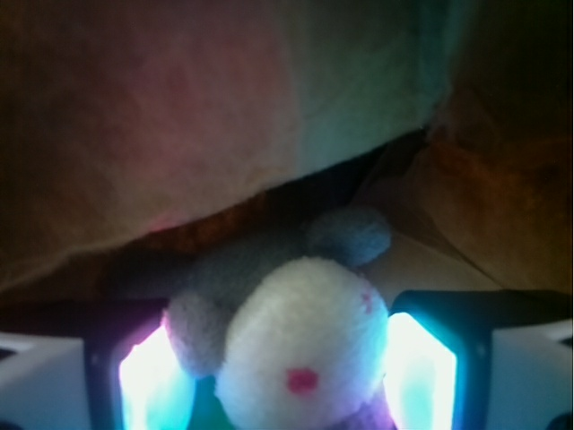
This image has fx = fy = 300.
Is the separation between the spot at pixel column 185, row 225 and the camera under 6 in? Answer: yes
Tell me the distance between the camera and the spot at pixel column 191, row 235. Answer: 3.1 in
